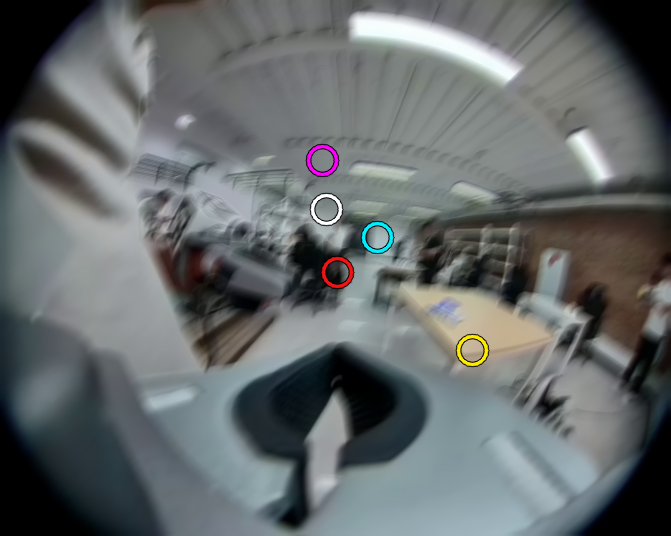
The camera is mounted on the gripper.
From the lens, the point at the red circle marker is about 259 centimetres away.
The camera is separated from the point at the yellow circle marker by 50 centimetres.
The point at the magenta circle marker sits 341 centimetres from the camera.
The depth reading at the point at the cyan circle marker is 600 centimetres.
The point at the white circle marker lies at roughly 569 centimetres from the camera.
